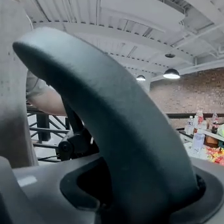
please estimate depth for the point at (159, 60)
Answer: 3.87 m
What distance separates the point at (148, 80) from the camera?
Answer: 5.70 m
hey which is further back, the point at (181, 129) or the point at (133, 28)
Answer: The point at (133, 28)
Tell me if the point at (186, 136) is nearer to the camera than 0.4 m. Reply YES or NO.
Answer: NO
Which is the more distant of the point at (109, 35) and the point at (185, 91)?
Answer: The point at (185, 91)
